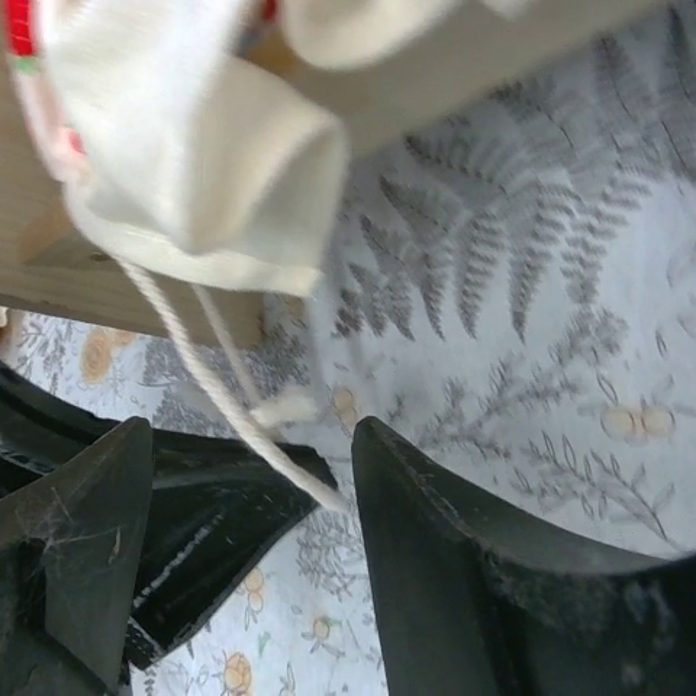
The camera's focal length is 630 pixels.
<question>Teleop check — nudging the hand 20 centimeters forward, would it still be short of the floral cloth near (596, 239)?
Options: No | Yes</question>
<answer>No</answer>
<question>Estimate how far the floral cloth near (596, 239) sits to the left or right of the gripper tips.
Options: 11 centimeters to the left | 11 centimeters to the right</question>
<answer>11 centimeters to the right</answer>
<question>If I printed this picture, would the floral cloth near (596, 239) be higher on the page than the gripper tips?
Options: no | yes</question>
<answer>yes</answer>
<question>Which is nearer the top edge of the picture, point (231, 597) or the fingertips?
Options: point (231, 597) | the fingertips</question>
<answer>the fingertips</answer>
